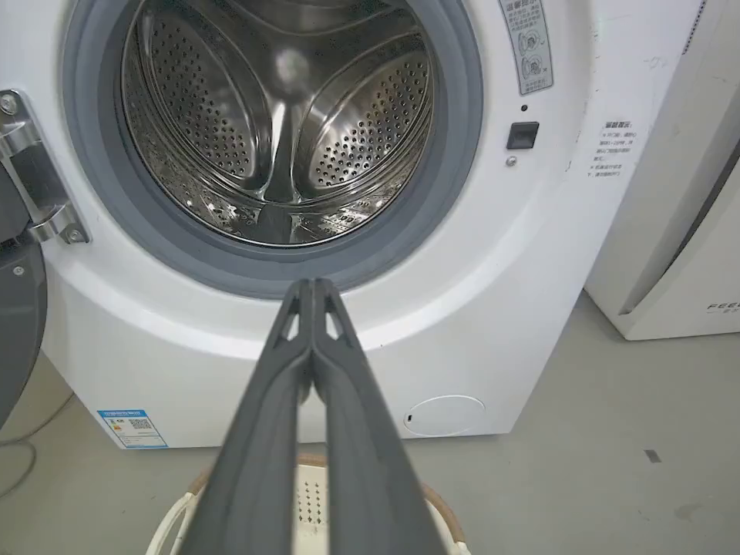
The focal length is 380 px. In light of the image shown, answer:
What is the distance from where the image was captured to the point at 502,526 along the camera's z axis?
0.535 metres

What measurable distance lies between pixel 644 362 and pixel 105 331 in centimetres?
89.7

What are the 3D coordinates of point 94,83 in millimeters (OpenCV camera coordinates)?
(-211, -150, 256)

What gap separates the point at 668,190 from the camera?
65.0 cm

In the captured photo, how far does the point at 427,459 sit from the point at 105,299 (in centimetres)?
50.6

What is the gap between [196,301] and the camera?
1.321 feet

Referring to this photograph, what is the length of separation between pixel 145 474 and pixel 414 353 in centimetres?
47.4

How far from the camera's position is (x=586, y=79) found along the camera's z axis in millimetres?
291

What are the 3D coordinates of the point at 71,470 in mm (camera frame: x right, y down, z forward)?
(-489, 320, 552)

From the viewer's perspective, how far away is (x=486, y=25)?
27.4 centimetres

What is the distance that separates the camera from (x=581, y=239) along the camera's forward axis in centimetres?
38.0

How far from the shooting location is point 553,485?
58.3 cm

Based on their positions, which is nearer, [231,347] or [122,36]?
[122,36]

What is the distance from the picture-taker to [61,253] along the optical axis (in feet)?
1.092

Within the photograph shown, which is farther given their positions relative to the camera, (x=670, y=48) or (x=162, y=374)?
(x=162, y=374)

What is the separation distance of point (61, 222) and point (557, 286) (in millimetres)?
490

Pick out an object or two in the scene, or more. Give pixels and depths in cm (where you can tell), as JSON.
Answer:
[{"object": "steel drum", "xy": [285, 116]}, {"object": "metal hinge", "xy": [27, 169], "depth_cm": 28.1}]

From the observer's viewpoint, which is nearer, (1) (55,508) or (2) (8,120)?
(2) (8,120)
